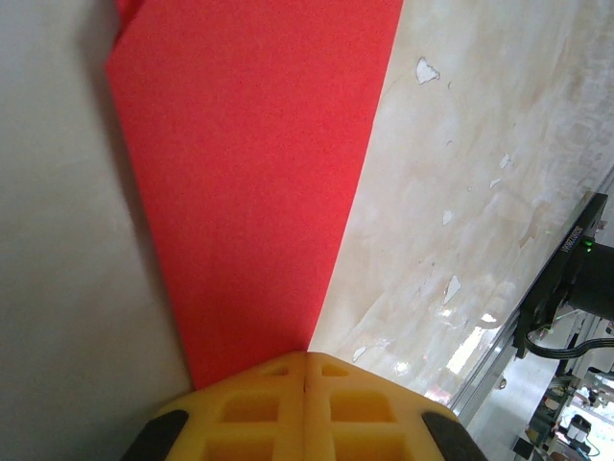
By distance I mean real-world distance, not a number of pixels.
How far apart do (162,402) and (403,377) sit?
11.1 centimetres

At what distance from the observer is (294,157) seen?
0.066 metres

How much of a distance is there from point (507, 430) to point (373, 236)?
0.541 metres

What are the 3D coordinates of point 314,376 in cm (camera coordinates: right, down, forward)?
(0.3, 2.9, 7.7)

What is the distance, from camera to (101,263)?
0.052 metres

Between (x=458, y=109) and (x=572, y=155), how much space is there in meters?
0.187

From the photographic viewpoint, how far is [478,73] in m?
0.113

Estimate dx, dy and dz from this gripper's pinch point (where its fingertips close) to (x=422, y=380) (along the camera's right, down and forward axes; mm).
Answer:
(55, 33, 77)

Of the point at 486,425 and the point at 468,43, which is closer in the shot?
the point at 468,43

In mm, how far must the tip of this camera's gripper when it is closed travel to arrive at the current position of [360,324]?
25

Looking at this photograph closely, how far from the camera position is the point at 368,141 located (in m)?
0.085

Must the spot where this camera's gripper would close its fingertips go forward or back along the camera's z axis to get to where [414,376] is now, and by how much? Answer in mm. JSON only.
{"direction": "forward", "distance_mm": 67}

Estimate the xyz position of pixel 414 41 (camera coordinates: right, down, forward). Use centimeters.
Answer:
(2.6, -4.4, 8.5)

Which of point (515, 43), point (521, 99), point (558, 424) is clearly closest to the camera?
point (515, 43)

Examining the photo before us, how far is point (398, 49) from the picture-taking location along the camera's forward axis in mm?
82

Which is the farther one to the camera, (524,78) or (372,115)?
(524,78)

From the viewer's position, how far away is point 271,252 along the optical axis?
0.070 meters

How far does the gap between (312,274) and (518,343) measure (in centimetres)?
30.3

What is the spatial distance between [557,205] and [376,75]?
25.0 centimetres

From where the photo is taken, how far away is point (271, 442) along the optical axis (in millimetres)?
58

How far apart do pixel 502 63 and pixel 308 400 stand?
12.1 cm

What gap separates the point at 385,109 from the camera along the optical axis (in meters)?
0.086

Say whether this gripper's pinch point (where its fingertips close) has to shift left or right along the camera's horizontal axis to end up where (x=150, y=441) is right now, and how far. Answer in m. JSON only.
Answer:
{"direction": "left", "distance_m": 0.023}

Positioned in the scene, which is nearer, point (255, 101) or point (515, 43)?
point (255, 101)

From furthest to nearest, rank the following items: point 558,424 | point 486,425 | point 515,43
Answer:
point 558,424 → point 486,425 → point 515,43

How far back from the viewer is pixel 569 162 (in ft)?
0.802

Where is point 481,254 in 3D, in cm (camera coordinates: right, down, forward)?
(8.3, 0.9, 17.2)
